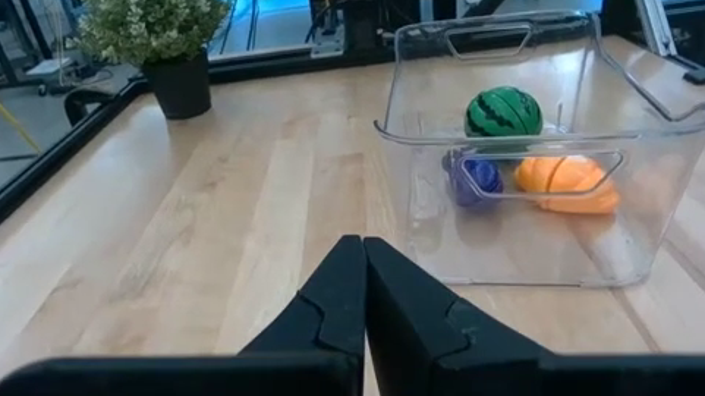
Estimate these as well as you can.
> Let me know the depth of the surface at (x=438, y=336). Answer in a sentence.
The camera is 65 mm from the surface at (x=438, y=336).
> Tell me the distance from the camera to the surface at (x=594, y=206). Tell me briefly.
261 mm, roughly.
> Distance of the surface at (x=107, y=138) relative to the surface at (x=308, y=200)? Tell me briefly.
332 mm
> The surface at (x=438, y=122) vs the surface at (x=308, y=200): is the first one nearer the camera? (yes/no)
No
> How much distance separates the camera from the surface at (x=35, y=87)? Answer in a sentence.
Its depth is about 4127 mm.
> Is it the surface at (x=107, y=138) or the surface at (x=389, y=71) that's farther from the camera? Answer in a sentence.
The surface at (x=389, y=71) is further away.
